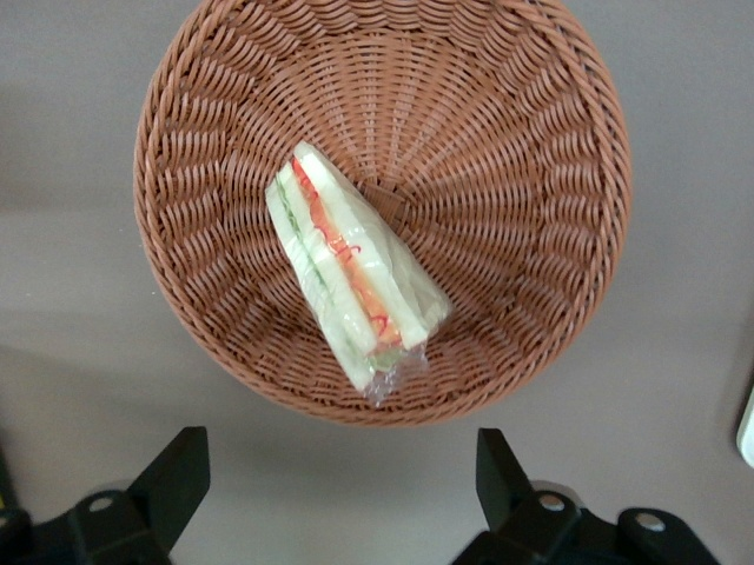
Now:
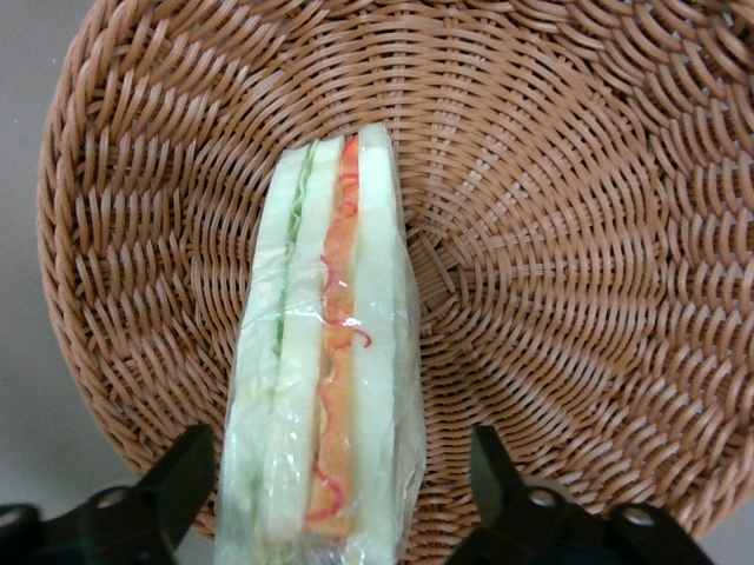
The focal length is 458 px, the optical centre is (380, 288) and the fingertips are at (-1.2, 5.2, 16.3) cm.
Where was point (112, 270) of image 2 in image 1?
[202, 289]
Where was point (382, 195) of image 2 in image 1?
[324, 177]
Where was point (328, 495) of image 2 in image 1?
[379, 322]
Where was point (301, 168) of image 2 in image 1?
[278, 193]
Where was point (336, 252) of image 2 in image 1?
[319, 219]
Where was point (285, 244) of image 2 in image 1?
[295, 233]
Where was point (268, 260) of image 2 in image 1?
[292, 247]
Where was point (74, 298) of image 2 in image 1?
[195, 310]
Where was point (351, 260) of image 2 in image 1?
[328, 218]
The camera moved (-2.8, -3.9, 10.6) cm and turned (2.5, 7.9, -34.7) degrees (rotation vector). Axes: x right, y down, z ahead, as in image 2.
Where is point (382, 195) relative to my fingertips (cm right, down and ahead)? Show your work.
Match in image 1: (324, 177)
Lens distortion: small
With the camera's turn undone = (324, 177) rotated by (-2.5, -7.9, 34.7) degrees = (332, 165)
Disparity in x = 332 - 382 = -50 px
Pixels from centre = 332 - 380 = -48 px
Depth = (focal length * move right - pixels from centre * move ahead) / disparity = (458 * (-2.8) - (-48) * 10.6) / (-50) = (-1282.4 - (-508.8)) / (-50) = -773.6 / (-50) = 15.5 cm
Right of the camera = (x - centre x) * depth / focal length = (382 - 380) * 15.5 / 458 = 0.1 cm
Down from the camera = (y - centre y) * depth / focal length = (195 - 288) * 15.5 / 458 = -3.1 cm
Offset = (right, down, depth) - fingertips = (0.1, -3.1, 15.5) - (-1.2, 5.2, 16.3) = (1.3, -8.3, -0.8) cm
Would the fingertips close on that exact spot? no
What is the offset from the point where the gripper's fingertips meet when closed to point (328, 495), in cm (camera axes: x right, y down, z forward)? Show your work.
Match in image 1: (379, 322)
Lens distortion: small
With the camera's turn undone = (379, 322) rotated by (-2.5, -7.9, 34.7) degrees = (294, 316)
Disparity in y = 316 - 495 = -179 px
Pixels from centre = 316 - 288 = 28 px
Depth = (focal length * move down - pixels from centre * move ahead) / disparity = (458 * (-3.9) - 28 * 10.6) / (-179) = (-1786.2 - 296.8) / (-179) = -2083 / (-179) = 11.6 cm
Right of the camera = (x - centre x) * depth / focal length = (328 - 380) * 11.6 / 458 = -1.3 cm
Down from the camera = (y - centre y) * depth / focal length = (495 - 288) * 11.6 / 458 = 5.2 cm
Offset = (right, down, depth) - fingertips = (-1.3, 5.2, 11.6) - (-1.2, 5.2, 16.3) = (-0.1, 0.0, -4.7) cm
Would the fingertips close on that exact spot? maybe
